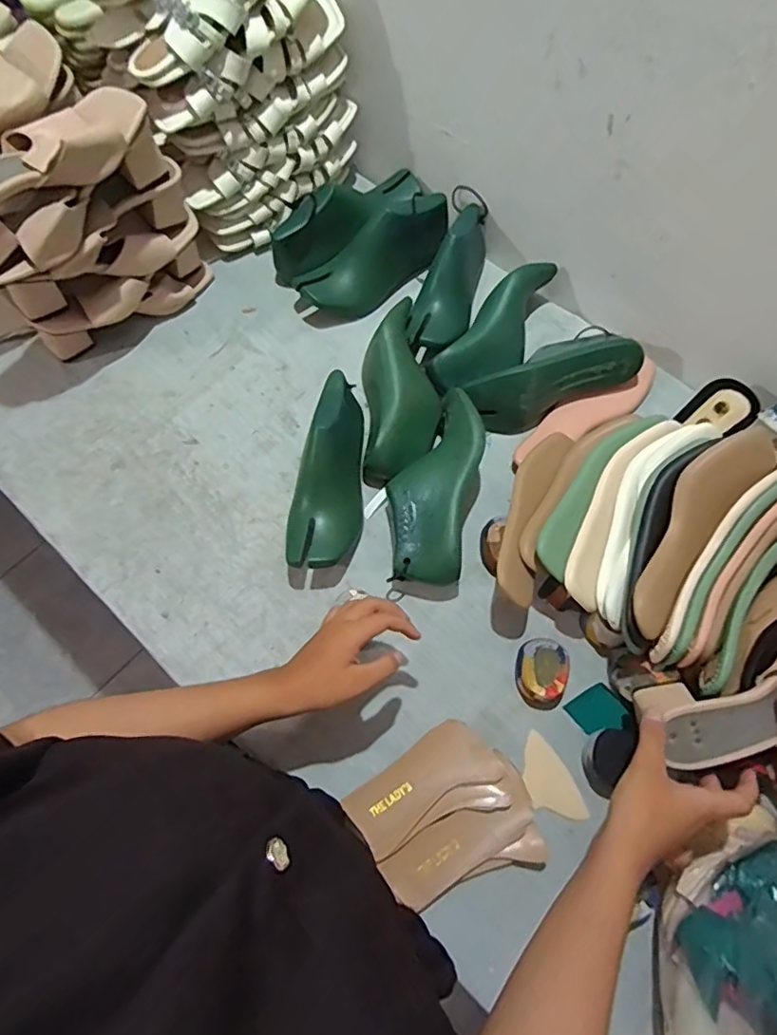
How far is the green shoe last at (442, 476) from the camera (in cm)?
64.0
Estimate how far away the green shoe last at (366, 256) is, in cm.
76.7
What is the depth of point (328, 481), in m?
0.596
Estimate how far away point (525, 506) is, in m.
0.603
